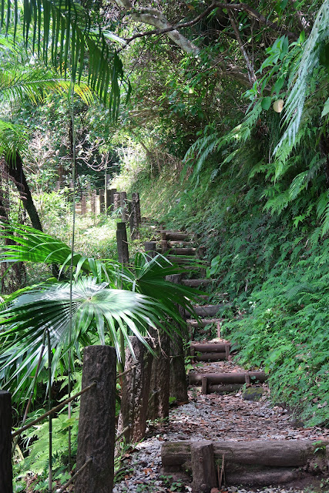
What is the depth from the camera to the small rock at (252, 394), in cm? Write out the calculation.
Edges: (242, 394), (262, 394)
True size across the line of sight ≈ 22.5 cm
Apparent size = 262 - 242 = 20 px
Focal length ≈ 470 px
Distance from the camera = focal length · true size / apparent size = 470 · 22.5 / 20 = 528.8 cm
